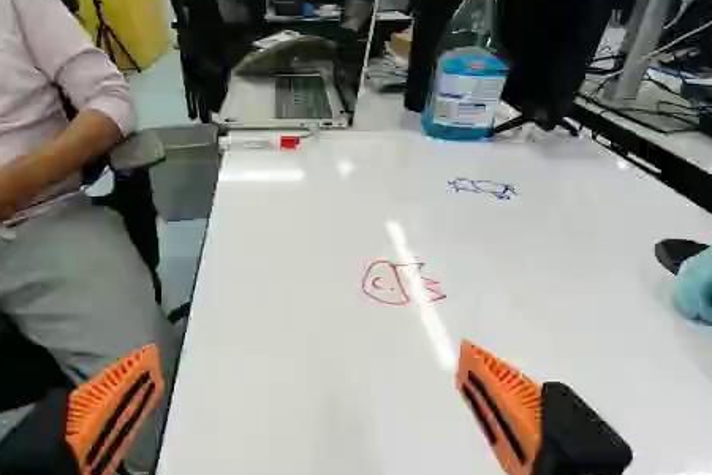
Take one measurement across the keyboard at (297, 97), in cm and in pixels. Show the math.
Physical span ≈ 10.0 cm
Edge pixels: (275, 98), (327, 96)
Apparent span = √((327 − 275)² + (98 − 96)²) = 52 px
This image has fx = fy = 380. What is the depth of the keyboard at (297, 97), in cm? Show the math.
Distance = focal length × physical span ÷ apparent span = 380 × 10.0 ÷ 52 = 73.1 cm
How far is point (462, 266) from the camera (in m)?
0.36
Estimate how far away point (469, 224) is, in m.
0.42
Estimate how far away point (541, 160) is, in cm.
55.6
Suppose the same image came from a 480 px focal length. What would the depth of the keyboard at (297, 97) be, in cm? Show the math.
Distance = focal length × physical span ÷ apparent span = 480 × 10.0 ÷ 52 = 92.3 cm
